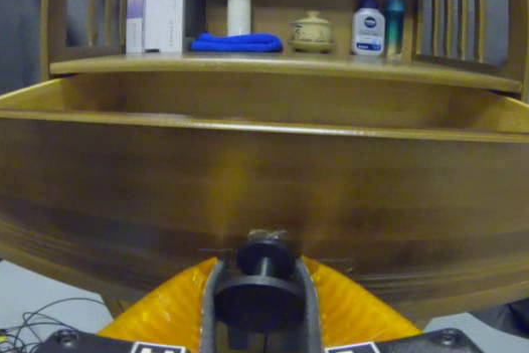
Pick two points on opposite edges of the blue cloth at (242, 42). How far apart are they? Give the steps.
Physical span ≈ 13.6 cm
Opposite edges: (192, 42), (281, 43)
Apparent span = √((281 - 192)² + (43 - 42)²) = 89 px
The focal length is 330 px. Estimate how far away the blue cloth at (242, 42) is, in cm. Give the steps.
Distance from the camera = focal length · physical span / apparent span = 330 · 13.6 / 89 = 50.4 cm
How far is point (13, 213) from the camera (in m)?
0.151
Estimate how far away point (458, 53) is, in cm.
42.0
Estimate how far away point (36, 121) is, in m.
0.133
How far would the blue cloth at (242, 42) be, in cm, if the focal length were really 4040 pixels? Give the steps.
Distance from the camera = focal length · physical span / apparent span = 4040 · 13.6 / 89 = 617.3 cm
